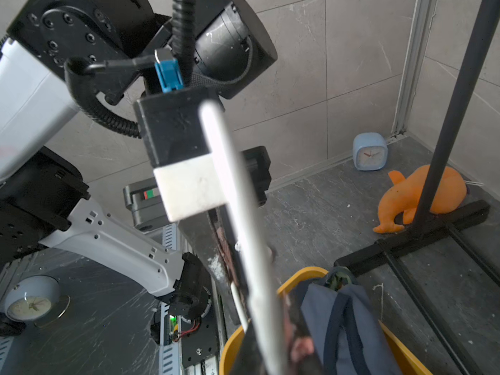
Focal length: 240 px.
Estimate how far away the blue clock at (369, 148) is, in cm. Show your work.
Actual size ~ 10.3 cm
Edge pixels: (369, 133), (371, 170)
Size in the image = sqrt((371 - 369)**2 + (170 - 133)**2) = 37 px
Depth = focal length * actual size / size in the image = 240 * 10.3 / 37 = 66.8 cm
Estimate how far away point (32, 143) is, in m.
0.227
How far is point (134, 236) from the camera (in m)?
0.366
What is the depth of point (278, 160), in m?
0.785
